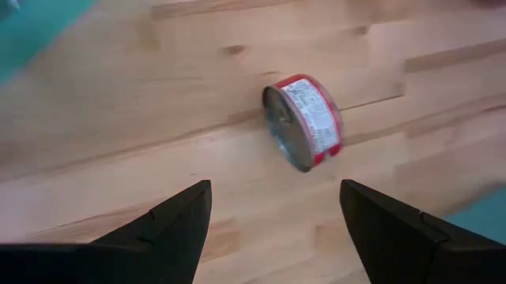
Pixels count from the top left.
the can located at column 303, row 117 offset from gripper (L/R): 26 mm to the right
